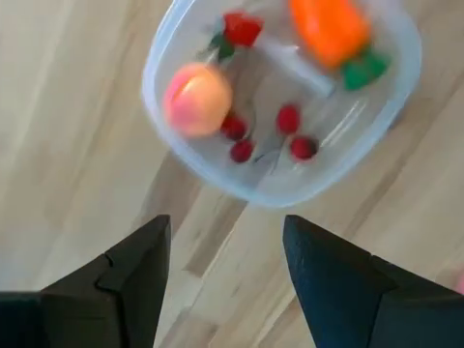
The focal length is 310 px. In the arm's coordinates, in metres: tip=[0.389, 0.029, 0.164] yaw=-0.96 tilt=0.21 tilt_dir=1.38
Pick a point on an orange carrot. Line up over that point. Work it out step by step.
Orange carrot: pixel (331, 23)
Where the gripper would land: (246, 161)
Offset right in the image ≈ 0.056 m
Offset up in the image ≈ 0.099 m
Image right, in the arm's axes = (cos(yaw), sin(yaw)) = (cos(-0.96), sin(-0.96)) = (0.574, -0.819)
Image up, in the arm's axes = (-sin(yaw), cos(yaw)) = (0.819, 0.574)
Move = offset right × image right + offset up × image up = 0.056 × (0.574, -0.819) + 0.099 × (0.819, 0.574) = (0.113, 0.011) m
New position = tip + move = (0.389, 0.029) + (0.113, 0.011) = (0.502, 0.040) m
Length of the move = √(0.113² + 0.011²) = 0.114 m
Lined up already (within 0.02 m)? 0.114 ≥ 0.02, so no
